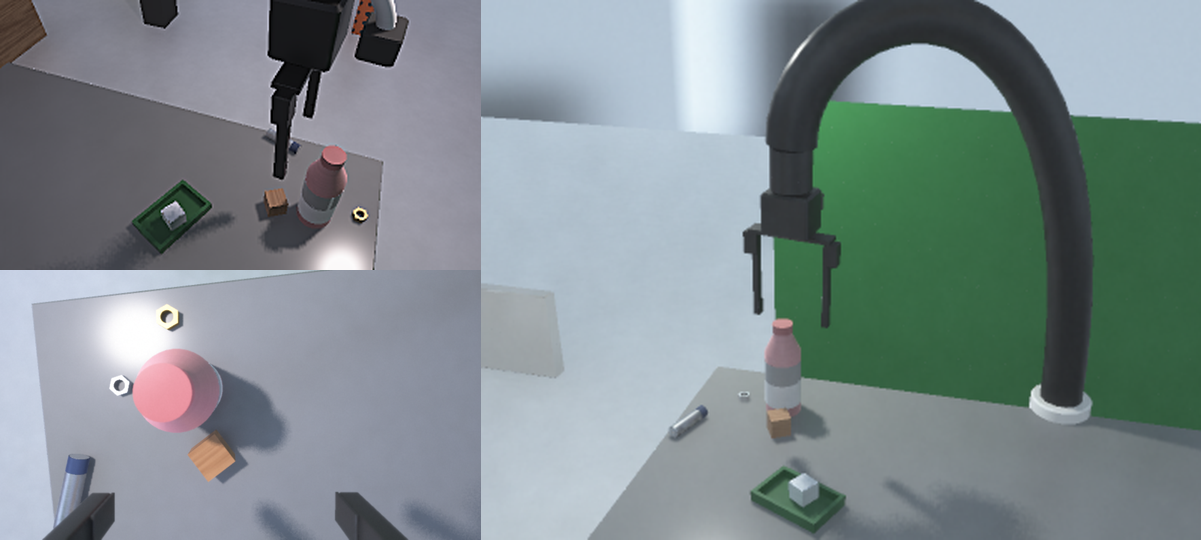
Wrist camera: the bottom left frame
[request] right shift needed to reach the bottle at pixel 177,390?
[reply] no
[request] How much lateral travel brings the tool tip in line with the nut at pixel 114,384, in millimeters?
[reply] 101 millimeters left
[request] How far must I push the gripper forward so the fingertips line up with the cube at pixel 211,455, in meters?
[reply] about 0.147 meters
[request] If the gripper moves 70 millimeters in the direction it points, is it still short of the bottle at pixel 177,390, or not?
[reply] no
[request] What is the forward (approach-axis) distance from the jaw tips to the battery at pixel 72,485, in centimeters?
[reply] about 15.9 centimeters
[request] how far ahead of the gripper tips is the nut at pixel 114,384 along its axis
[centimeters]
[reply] about 17.5 centimeters
